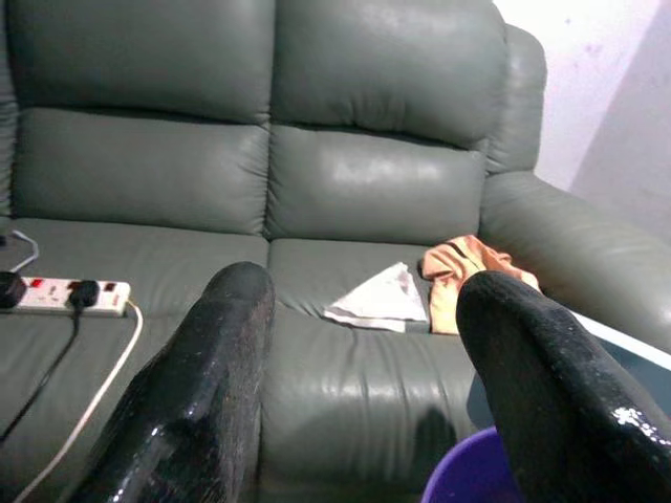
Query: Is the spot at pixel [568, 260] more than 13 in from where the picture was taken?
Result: Yep.
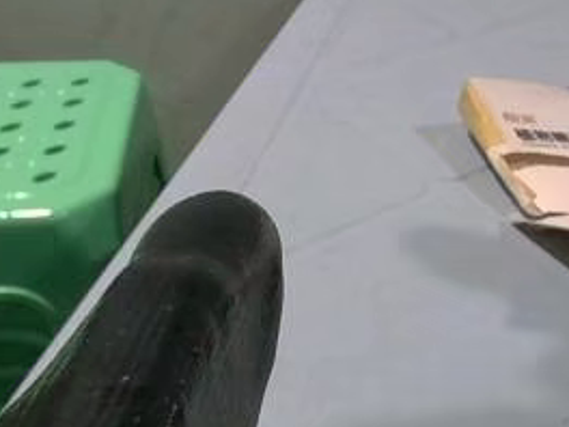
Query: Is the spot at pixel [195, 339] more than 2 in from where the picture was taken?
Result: Yep.
